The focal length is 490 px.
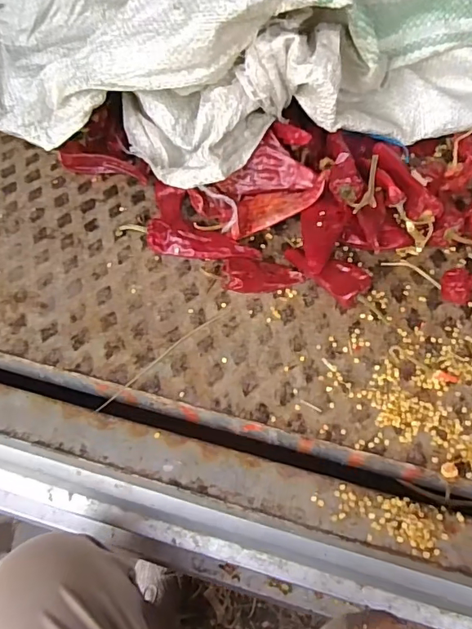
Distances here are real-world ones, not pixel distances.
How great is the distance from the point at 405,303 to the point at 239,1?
0.786 feet

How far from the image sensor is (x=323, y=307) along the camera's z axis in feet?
1.23

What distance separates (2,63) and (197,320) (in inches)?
11.19

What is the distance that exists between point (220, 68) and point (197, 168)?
0.245 ft

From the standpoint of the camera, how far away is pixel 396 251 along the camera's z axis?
15.60 inches

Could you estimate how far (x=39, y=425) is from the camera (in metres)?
0.34

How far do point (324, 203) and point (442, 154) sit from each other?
0.16 metres

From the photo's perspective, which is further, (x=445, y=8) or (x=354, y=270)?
(x=445, y=8)

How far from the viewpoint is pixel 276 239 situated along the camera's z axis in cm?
40.9

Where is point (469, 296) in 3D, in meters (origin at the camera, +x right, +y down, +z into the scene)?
(0.174, -0.014, 0.362)

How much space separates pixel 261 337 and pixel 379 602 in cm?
28.6

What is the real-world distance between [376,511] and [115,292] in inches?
9.80

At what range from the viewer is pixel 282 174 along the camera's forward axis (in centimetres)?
41.1

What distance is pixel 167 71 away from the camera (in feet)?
1.16

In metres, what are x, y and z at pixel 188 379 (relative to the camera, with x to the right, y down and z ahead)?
(-0.034, 0.046, 0.344)

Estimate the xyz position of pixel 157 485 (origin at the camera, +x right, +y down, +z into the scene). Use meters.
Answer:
(-0.052, 0.113, 0.317)

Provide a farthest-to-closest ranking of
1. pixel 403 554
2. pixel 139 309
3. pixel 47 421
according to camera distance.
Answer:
1. pixel 139 309
2. pixel 47 421
3. pixel 403 554

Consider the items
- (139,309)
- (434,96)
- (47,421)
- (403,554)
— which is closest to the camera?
(403,554)

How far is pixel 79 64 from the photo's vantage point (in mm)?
374

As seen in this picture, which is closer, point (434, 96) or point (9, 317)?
point (9, 317)

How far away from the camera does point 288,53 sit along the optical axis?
1.186ft

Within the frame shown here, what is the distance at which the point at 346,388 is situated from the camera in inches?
13.31
